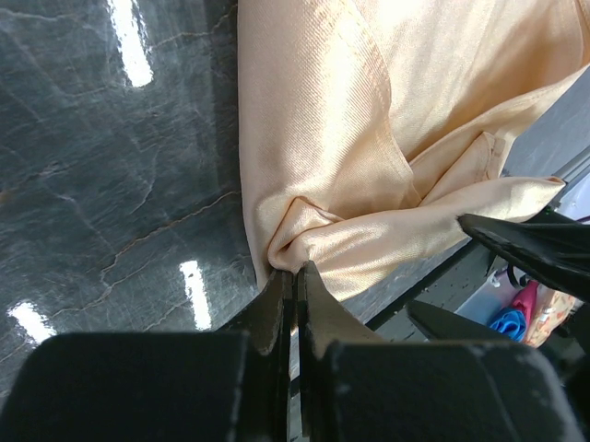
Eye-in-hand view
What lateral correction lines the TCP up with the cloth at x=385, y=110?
Right by 3.7 cm
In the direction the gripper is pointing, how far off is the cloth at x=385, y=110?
About 4.8 cm
